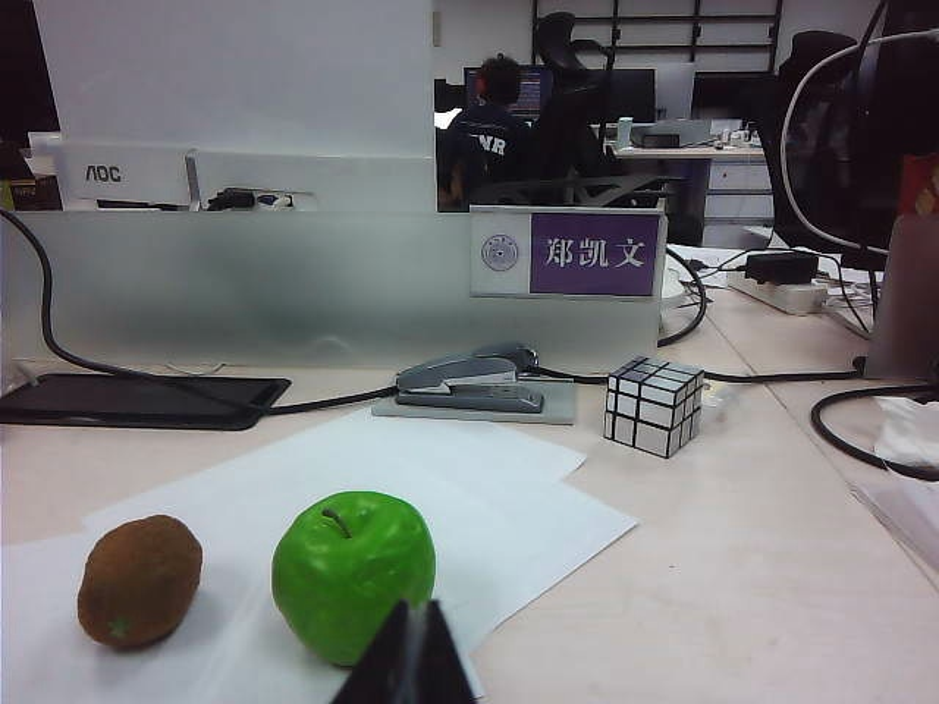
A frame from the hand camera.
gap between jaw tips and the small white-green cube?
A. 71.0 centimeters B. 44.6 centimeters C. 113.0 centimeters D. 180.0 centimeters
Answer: B
